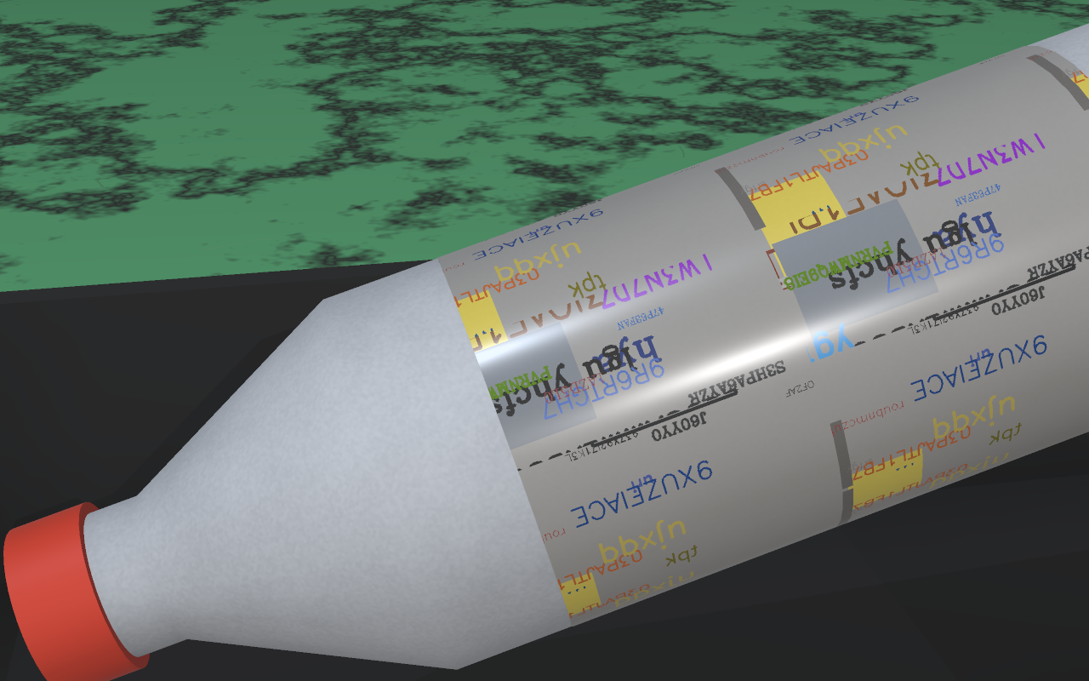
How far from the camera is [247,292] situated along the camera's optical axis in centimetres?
36.7

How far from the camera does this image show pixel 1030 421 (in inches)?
10.12

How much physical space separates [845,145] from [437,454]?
0.08m

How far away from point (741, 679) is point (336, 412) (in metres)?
0.14

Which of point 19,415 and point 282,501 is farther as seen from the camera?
point 19,415

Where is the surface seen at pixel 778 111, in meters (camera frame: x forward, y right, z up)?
(0.805, 0.119, 0.117)

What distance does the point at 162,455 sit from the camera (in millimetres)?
378

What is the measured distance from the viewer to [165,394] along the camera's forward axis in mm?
373

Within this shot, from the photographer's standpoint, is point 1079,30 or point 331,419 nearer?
point 331,419

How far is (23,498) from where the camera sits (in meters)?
0.38

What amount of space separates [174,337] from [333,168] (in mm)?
366

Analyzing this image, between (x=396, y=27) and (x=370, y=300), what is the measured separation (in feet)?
2.61

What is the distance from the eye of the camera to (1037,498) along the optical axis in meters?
0.41

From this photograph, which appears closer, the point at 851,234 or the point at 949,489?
the point at 851,234

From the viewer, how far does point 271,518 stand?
24.7 centimetres

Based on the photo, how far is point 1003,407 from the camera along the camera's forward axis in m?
0.25

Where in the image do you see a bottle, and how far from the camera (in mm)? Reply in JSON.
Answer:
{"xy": [618, 395], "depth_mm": 242}

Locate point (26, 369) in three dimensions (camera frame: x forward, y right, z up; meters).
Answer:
(0.365, -0.120, -0.007)
